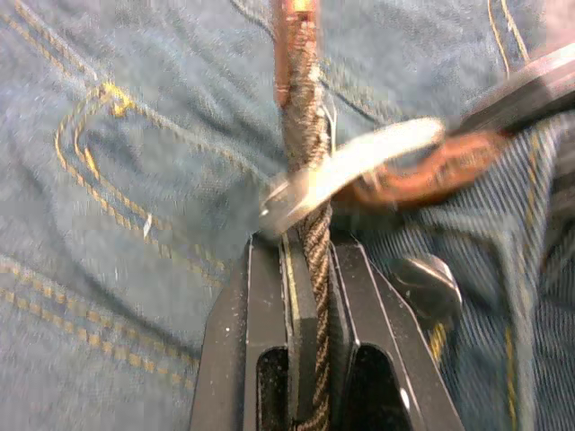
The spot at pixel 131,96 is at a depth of 141 millimetres.
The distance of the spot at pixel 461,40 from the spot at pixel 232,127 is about 131 millimetres.
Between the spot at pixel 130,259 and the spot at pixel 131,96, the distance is 70 millimetres.
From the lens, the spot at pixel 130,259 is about 111 millimetres away.
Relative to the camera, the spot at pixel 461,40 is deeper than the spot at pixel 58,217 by 62 millimetres.
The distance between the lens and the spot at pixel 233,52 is 157 millimetres.
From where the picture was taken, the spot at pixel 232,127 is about 138 millimetres away.
